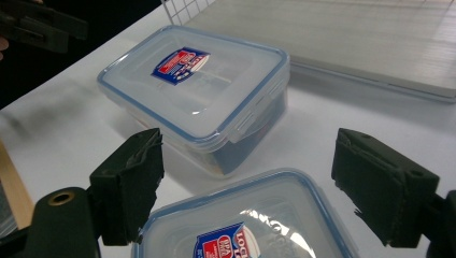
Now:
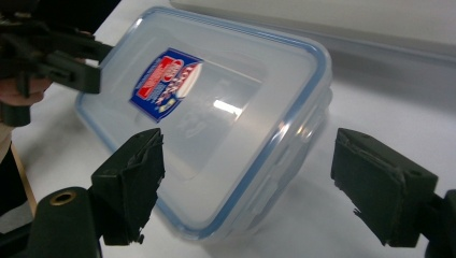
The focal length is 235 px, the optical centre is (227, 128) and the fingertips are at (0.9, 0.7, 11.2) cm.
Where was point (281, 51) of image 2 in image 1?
[260, 52]
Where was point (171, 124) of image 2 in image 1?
[186, 85]
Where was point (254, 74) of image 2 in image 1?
[242, 62]
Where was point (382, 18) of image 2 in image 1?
[322, 53]
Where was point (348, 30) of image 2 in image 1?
[302, 58]
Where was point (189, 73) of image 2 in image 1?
[200, 60]
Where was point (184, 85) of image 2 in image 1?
[196, 66]
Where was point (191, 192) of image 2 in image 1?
[198, 119]
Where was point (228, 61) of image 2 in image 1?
[227, 55]
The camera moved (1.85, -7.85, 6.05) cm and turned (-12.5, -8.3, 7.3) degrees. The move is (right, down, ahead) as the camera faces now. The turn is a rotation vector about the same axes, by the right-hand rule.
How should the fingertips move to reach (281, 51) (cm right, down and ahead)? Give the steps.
In image 1: (260, 52)
Lens distortion: small
Without the rotation = (260, 52) rotated by (12.5, 8.3, -7.3) degrees = (286, -20)
Disparity in y = -20 - 51 = -71 px
Pixels from centre = -20 - 128 = -148 px
Depth = (focal length * move down - pixels from centre * move ahead) / disparity = (235 * (-7.85) - (-148) * 6.05) / (-71) = (-1844.75 - (-895.4)) / (-71) = -949.35 / (-71) = 13.4 cm
Right of the camera = (x - centre x) * depth / focal length = (281 - 227) * 13.4 / 235 = 3.1 cm
Down from the camera = (y - centre y) * depth / focal length = (51 - 128) * 13.4 / 235 = -4.4 cm
Offset = (right, down, depth) - fingertips = (3.1, -4.4, 13.4) - (0.9, 0.7, 11.2) = (2.2, -5.1, 2.2) cm
Between the fingers? no
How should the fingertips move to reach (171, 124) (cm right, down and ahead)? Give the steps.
In image 1: (186, 85)
Lens distortion: small
Without the rotation = (186, 85) rotated by (12.5, 8.3, -7.3) degrees = (210, 34)
Disparity in y = 34 - 124 = -90 px
Pixels from centre = 34 - 128 = -94 px
Depth = (focal length * move down - pixels from centre * move ahead) / disparity = (235 * (-7.85) - (-94) * 6.05) / (-90) = (-1844.75 - (-568.7)) / (-90) = -1276.05 / (-90) = 14.2 cm
Right of the camera = (x - centre x) * depth / focal length = (171 - 227) * 14.2 / 235 = -3.4 cm
Down from the camera = (y - centre y) * depth / focal length = (124 - 128) * 14.2 / 235 = -0.2 cm
Offset = (right, down, depth) - fingertips = (-3.4, -0.2, 14.2) - (0.9, 0.7, 11.2) = (-4.3, -0.9, 3.0) cm
Between the fingers? no
